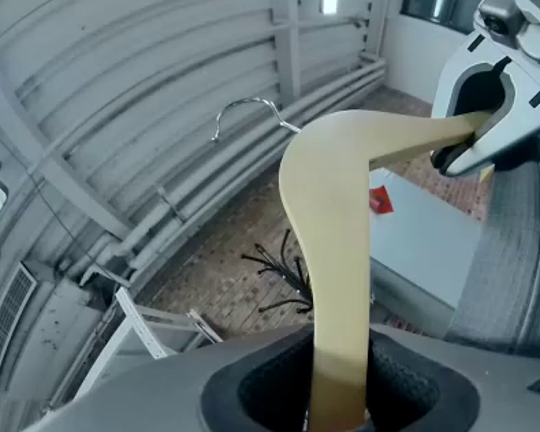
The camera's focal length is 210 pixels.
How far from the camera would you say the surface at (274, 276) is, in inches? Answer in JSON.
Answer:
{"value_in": 55.4}
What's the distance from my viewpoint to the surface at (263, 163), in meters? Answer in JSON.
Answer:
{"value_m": 1.910}
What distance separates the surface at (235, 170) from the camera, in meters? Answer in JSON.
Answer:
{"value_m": 1.674}
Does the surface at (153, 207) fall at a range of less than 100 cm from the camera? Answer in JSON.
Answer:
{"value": false}
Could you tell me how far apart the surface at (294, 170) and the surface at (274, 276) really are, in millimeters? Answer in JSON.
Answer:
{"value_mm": 1376}
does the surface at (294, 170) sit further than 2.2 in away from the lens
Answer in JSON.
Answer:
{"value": true}
